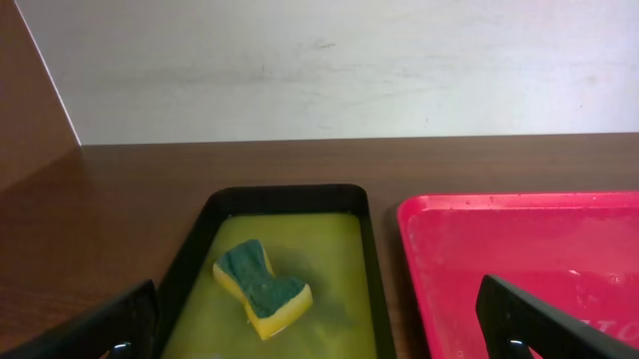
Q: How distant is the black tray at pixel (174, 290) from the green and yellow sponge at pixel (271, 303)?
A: 10 cm.
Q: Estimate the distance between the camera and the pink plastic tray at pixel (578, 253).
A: 33 cm.
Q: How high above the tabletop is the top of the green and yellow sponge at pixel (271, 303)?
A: 3 cm.
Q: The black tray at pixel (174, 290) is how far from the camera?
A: 29 cm.
